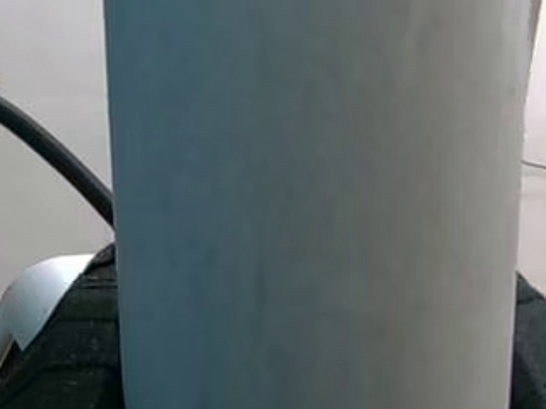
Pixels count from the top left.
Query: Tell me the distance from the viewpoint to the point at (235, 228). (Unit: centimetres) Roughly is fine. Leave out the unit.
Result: 5
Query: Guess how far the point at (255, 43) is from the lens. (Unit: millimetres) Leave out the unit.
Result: 53
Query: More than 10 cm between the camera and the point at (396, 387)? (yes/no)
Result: No.
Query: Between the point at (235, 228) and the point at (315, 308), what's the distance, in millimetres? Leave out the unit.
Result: 9
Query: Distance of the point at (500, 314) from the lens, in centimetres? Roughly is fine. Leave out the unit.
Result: 6
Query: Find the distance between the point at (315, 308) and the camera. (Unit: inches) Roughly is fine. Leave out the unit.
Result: 2
